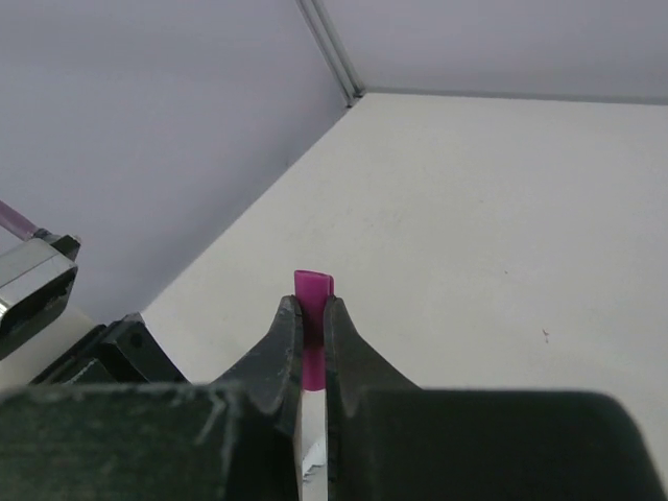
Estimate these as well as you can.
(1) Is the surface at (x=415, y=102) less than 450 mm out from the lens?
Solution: No.
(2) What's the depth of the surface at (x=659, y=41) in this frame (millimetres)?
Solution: The surface at (x=659, y=41) sits about 450 mm away.
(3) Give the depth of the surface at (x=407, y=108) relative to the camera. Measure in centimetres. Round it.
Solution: Around 70 cm.
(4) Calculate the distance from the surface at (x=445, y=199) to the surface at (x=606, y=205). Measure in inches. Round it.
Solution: It comes to 6 in.
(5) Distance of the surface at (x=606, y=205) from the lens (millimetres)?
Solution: Roughly 418 mm from the viewpoint.
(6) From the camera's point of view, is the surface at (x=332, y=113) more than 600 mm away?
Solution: Yes.
